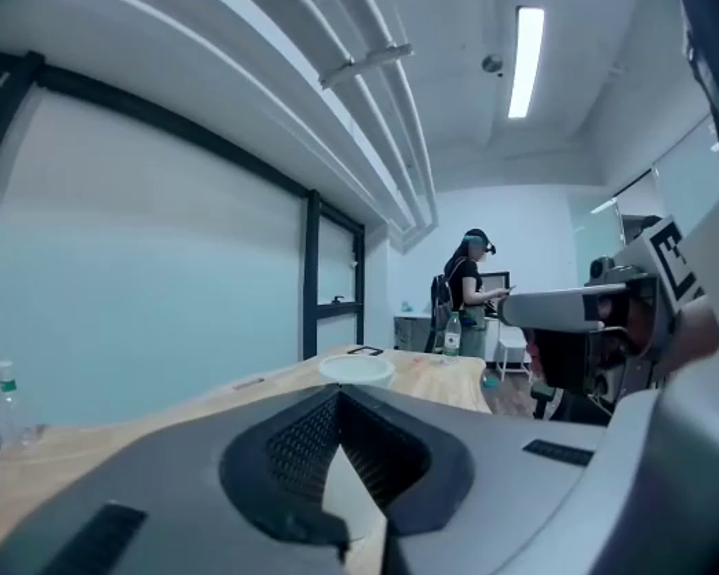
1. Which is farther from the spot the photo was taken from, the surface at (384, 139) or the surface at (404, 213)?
The surface at (404, 213)
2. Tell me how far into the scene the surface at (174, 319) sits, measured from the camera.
661 millimetres
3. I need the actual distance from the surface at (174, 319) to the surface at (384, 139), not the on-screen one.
1520 millimetres
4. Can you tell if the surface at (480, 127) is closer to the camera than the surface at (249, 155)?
No
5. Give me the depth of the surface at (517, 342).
2304 millimetres
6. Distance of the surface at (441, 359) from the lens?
932 millimetres
